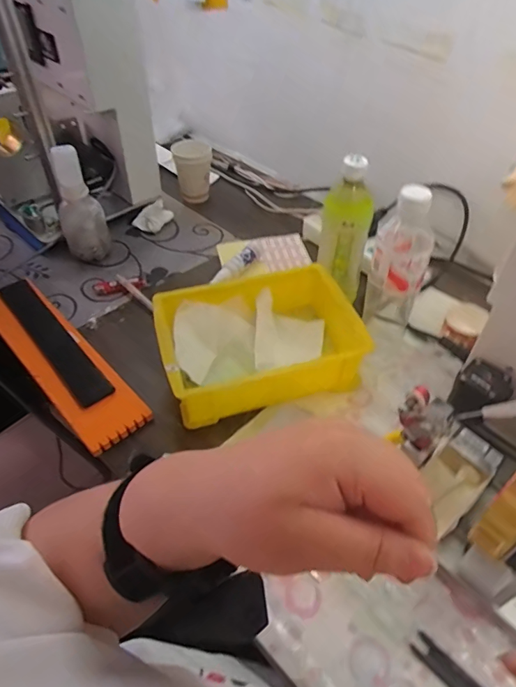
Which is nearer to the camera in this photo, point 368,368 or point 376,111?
point 368,368

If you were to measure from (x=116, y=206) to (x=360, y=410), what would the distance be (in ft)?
1.932

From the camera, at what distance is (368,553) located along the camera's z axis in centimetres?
17.7

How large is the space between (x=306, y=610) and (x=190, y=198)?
2.456 ft

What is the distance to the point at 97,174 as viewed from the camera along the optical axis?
2.640 feet

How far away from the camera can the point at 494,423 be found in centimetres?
50.4

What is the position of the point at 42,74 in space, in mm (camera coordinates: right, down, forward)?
(-328, -410, 705)

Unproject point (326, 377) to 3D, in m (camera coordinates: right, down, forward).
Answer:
(0.084, 0.041, 0.566)

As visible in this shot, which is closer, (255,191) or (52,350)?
(52,350)

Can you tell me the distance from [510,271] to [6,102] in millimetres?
807

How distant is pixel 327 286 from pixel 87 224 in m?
0.400

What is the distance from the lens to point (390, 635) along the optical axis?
40.5cm

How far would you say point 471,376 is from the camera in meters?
0.467

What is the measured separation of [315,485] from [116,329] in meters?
0.560

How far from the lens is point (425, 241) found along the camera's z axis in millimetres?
494

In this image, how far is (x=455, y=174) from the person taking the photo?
2.215ft

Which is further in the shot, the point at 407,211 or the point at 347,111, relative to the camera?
the point at 347,111

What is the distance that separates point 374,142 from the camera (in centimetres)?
76.1

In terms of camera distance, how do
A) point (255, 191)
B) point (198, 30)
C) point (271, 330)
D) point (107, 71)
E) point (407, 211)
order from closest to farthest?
point (407, 211), point (271, 330), point (107, 71), point (255, 191), point (198, 30)

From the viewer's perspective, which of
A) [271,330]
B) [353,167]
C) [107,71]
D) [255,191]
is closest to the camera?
[353,167]

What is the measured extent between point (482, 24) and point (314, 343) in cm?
45.2

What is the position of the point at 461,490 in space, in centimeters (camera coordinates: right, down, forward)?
(20.5, 14.7, 46.4)

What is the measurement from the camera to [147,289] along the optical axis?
73.5 centimetres
